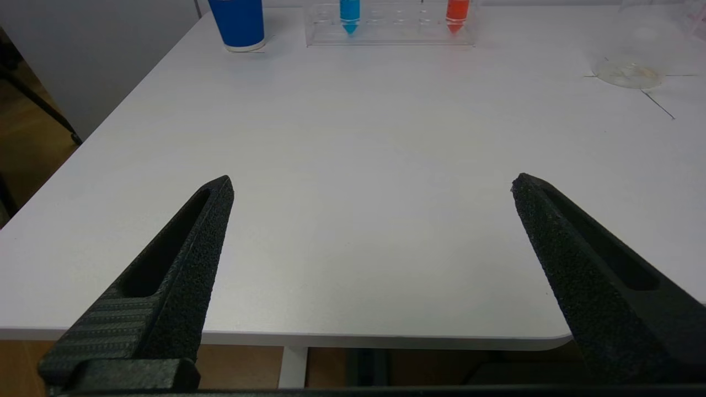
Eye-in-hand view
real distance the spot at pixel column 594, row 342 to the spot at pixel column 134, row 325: 9.8 centimetres
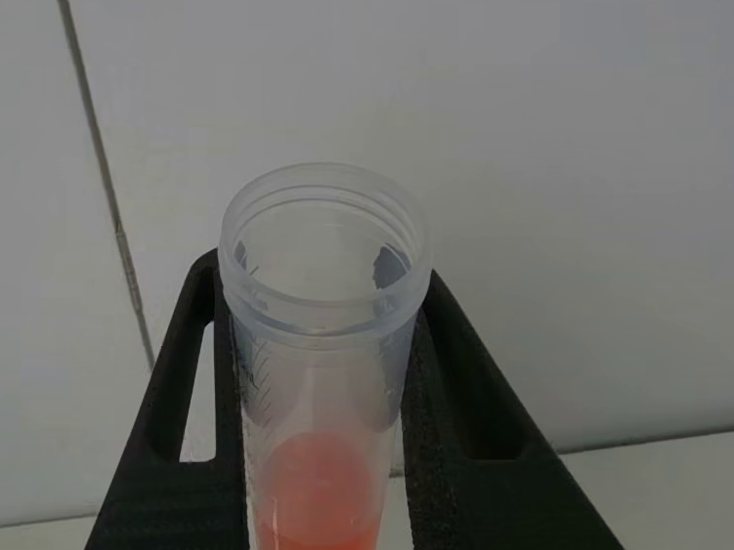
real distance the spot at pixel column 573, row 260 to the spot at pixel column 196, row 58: 21.7 centimetres
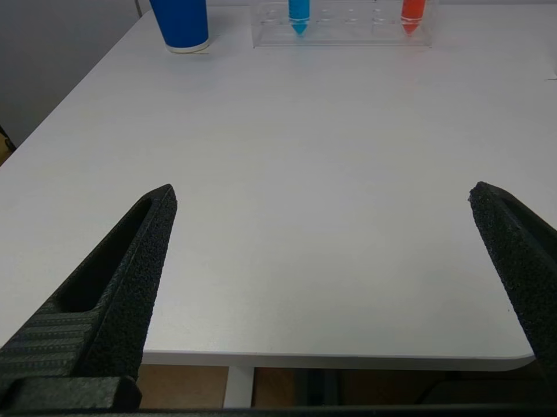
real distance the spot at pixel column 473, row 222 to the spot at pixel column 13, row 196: 36.1 centimetres
